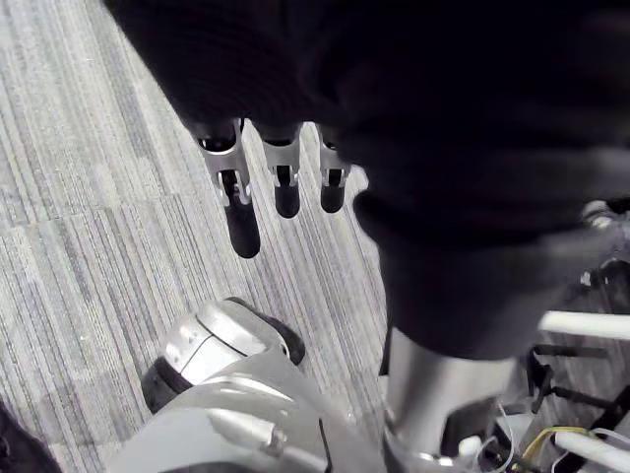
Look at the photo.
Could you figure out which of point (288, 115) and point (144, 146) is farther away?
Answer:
point (144, 146)
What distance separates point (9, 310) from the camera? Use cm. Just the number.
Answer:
46.4
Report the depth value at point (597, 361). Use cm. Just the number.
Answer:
102.0
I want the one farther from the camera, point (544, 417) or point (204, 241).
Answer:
point (544, 417)
